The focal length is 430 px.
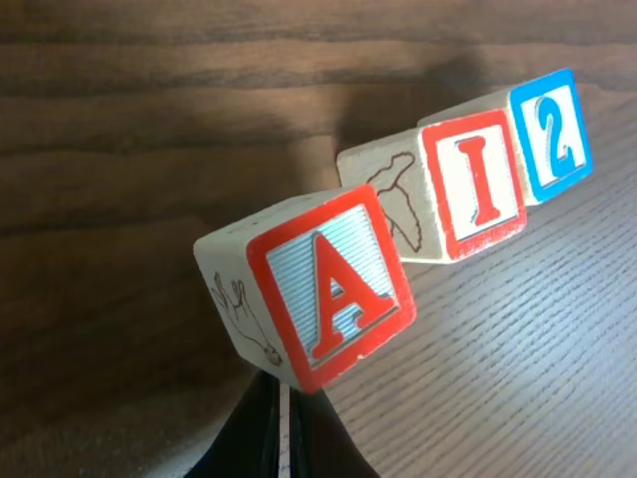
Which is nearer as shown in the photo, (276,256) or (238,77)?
(276,256)

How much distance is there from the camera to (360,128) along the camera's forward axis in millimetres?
120

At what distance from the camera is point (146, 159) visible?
0.089m

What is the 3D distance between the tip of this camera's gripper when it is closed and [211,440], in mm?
20

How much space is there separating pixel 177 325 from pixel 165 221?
0.076ft

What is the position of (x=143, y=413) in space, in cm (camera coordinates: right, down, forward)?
(-3.7, 3.7, 8.8)

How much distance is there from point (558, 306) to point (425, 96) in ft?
0.320

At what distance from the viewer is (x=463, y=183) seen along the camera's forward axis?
9.7 cm

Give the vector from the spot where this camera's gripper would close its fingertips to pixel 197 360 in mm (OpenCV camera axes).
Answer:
(-18, -7, 0)

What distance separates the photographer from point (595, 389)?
0.185m

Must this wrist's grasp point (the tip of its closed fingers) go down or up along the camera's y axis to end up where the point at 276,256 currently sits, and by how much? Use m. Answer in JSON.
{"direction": "up", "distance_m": 0.031}

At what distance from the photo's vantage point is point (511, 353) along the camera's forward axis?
155 mm

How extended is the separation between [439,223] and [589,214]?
124 mm

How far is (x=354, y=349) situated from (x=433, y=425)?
0.071 m

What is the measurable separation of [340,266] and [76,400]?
2.31 inches

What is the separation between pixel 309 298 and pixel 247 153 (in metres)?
0.044

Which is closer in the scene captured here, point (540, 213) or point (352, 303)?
point (352, 303)

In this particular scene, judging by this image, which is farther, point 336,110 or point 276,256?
point 336,110

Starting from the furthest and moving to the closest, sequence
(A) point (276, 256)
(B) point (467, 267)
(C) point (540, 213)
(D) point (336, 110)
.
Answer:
1. (C) point (540, 213)
2. (B) point (467, 267)
3. (D) point (336, 110)
4. (A) point (276, 256)

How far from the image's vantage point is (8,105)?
0.248 ft

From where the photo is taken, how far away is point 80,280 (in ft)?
0.269

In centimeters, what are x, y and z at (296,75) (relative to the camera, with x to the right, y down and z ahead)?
(-0.6, -4.2, 11.0)

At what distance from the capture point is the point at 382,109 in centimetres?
12.5

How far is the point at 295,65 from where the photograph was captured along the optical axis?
0.110m

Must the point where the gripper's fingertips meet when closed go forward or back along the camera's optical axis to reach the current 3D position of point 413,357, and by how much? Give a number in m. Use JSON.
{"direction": "forward", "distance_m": 0.036}

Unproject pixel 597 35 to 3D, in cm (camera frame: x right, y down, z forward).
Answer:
(11.6, -8.5, 18.9)

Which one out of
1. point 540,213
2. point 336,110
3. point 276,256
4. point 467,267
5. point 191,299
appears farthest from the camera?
point 540,213
